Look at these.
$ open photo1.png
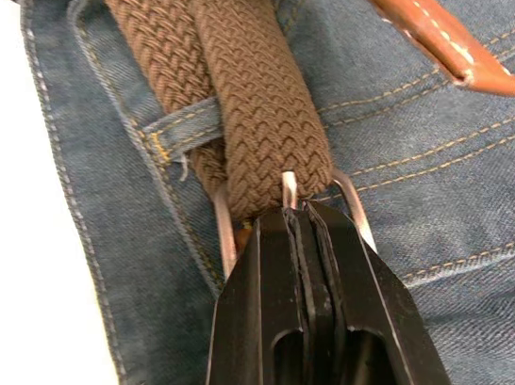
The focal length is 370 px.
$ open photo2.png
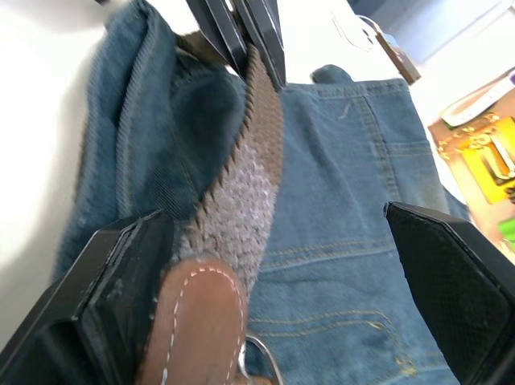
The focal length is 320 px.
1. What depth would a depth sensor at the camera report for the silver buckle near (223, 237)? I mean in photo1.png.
9.3 cm
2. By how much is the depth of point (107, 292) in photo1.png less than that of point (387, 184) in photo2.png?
16.9 cm
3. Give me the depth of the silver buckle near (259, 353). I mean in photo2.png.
14.0 cm
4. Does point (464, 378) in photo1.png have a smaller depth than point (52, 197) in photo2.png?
yep
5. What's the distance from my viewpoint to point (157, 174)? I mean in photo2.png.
14.5 cm
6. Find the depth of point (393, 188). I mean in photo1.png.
11.3 cm
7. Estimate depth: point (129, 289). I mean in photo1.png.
10.7 cm
